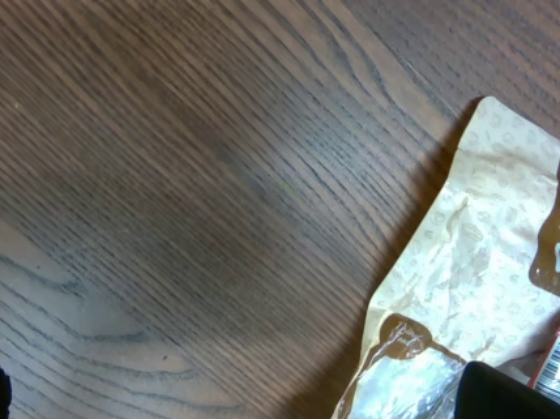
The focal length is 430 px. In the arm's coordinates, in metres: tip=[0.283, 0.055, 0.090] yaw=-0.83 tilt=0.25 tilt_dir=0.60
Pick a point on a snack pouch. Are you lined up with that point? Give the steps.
Snack pouch: pixel (521, 253)
Where the gripper would land: (215, 265)
Offset right in the picture ≈ 0.121 m
Offset up in the picture ≈ 0.012 m
Picture right, in the arm's axes = (cos(yaw), sin(yaw)) = (cos(-0.83), sin(-0.83)) = (0.675, -0.738)
Picture up, in the arm's axes = (-sin(yaw), cos(yaw)) = (0.738, 0.675)
Move = offset right * picture right + offset up * picture up = 0.121 * (0.675, -0.738) + 0.012 * (0.738, 0.675) = (0.091, -0.081) m
Goal = tip + move = (0.283, 0.055) + (0.091, -0.081) = (0.374, -0.026) m
Length of the move = sqrt(0.091^2 + (-0.081)^2) = 0.122 m
Lined up (within 0.02 m)? 0.122 >= 0.02, so no
